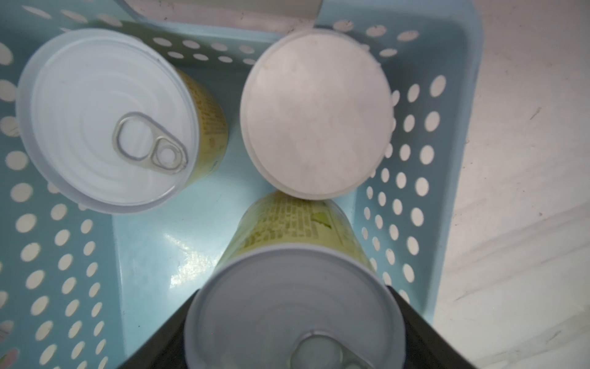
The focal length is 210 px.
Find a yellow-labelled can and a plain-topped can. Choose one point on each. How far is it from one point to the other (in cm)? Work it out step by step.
Yellow-labelled can: at (108, 121), depth ≈ 9.2 cm
Plain-topped can: at (316, 111), depth ≈ 8.5 cm
Offset in the image plane ≈ 9.2 cm
Depth offset = 9.2 − 8.5 = 0.7 cm
Straight-line distance = √(offset in the image plane² + depth offset²) = √(9.2² + 0.7²) = 9.2 cm
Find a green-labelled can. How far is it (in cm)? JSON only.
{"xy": [294, 307], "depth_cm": 6.6}
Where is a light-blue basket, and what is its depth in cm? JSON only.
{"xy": [153, 243], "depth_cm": 16.5}
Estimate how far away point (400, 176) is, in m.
0.119
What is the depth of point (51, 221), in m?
0.115
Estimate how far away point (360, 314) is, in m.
0.067
